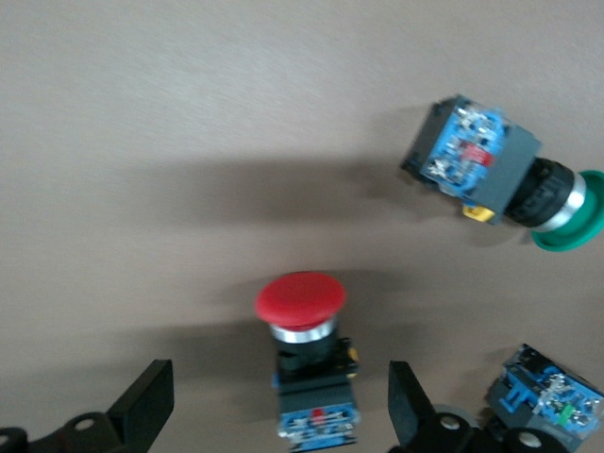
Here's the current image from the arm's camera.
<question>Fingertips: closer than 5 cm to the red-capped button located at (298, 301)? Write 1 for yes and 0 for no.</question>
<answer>1</answer>
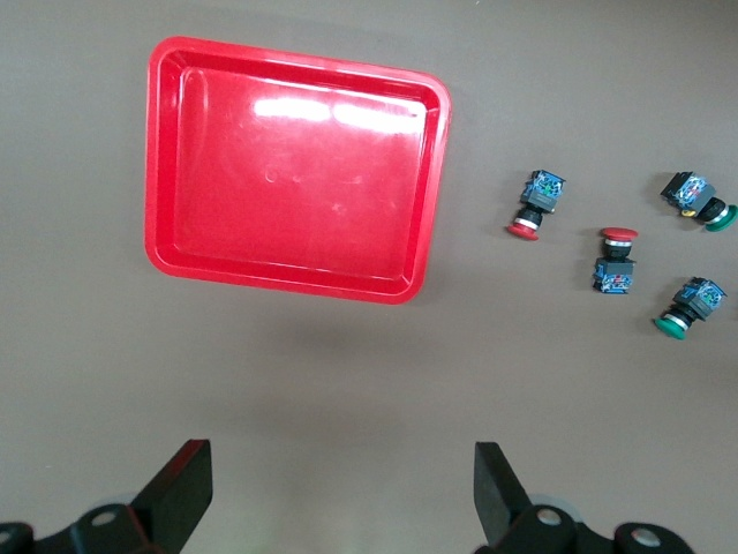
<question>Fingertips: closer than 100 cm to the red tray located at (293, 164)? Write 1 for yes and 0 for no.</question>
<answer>1</answer>
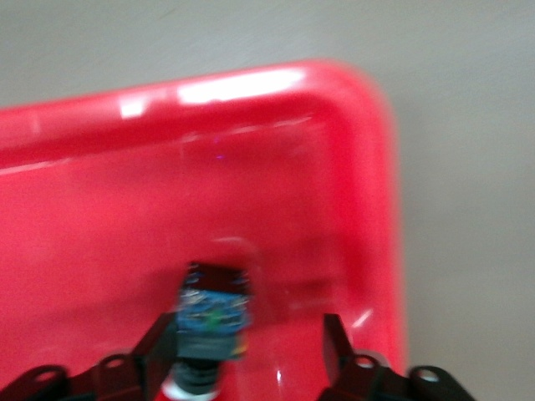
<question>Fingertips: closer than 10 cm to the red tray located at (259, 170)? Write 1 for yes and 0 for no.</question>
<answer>1</answer>
